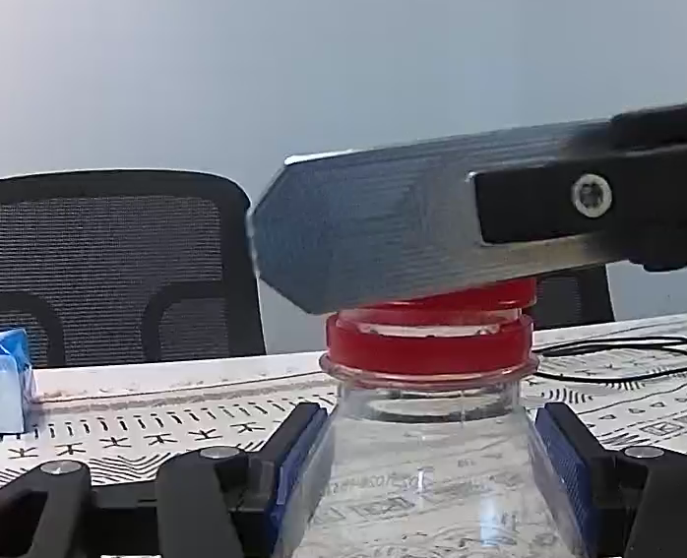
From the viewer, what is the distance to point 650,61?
6.632ft

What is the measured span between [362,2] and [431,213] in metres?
1.797

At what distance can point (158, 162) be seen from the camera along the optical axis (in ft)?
5.371

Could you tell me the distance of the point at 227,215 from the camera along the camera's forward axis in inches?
40.40

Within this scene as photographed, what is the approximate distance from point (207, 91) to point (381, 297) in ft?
5.429

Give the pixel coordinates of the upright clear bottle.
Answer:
[433,511]

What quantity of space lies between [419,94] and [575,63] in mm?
502

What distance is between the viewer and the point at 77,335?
969mm

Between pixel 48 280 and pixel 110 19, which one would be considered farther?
pixel 110 19

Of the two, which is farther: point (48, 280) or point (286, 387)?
point (48, 280)

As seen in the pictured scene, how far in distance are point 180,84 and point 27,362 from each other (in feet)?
3.730

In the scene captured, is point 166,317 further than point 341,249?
Yes

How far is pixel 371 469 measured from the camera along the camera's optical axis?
9.7 cm

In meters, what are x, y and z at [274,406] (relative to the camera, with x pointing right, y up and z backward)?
(-0.068, -0.122, -0.692)

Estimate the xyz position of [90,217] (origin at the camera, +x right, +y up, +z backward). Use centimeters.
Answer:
(-35.7, 8.2, -98.2)

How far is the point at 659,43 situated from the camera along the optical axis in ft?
6.659

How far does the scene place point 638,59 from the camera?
2009 mm

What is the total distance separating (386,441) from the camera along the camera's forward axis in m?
0.099
